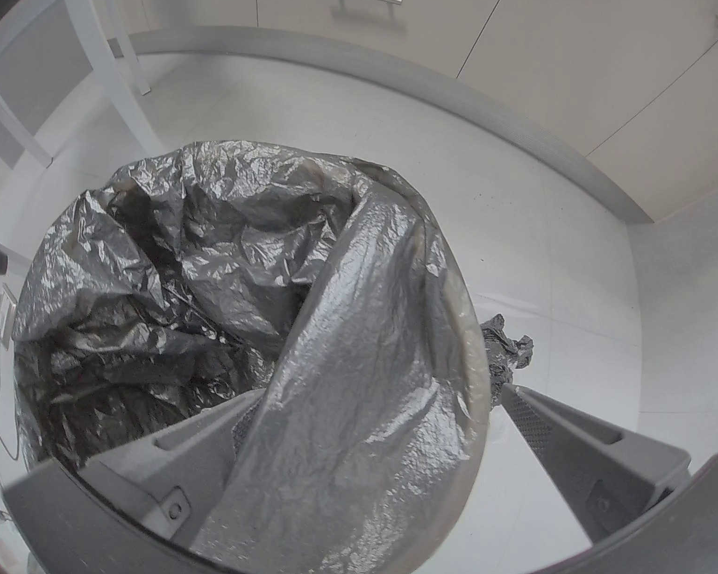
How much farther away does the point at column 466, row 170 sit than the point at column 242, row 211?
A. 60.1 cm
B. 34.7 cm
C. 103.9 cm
B.
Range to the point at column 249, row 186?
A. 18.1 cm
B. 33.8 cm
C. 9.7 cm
C.
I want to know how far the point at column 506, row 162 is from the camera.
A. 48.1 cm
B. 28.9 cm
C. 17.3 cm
A.
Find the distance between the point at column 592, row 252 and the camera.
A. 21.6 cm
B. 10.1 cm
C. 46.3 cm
C.
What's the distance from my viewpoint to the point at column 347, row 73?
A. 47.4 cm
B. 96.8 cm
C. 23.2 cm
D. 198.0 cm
A.
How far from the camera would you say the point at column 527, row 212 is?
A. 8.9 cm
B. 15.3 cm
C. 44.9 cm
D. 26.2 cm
C.
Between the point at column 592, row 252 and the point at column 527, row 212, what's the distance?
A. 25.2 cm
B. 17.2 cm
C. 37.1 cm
A.
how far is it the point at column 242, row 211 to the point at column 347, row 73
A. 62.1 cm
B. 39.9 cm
A.
